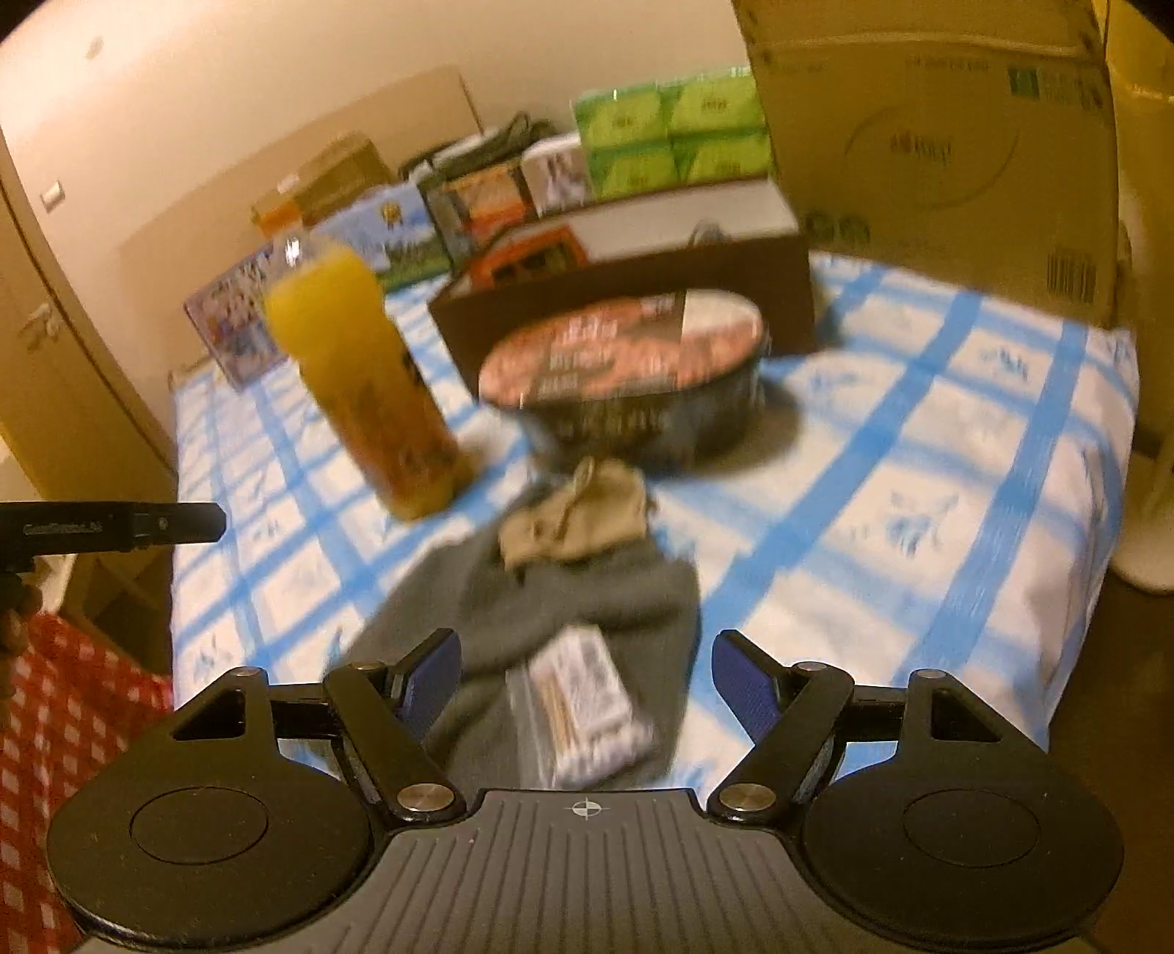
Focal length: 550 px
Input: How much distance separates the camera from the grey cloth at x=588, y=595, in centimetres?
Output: about 31 cm
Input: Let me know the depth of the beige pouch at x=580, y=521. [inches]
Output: about 13 in
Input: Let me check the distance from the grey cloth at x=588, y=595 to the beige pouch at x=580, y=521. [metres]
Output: about 0.05 m
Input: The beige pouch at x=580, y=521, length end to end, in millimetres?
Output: about 102 mm
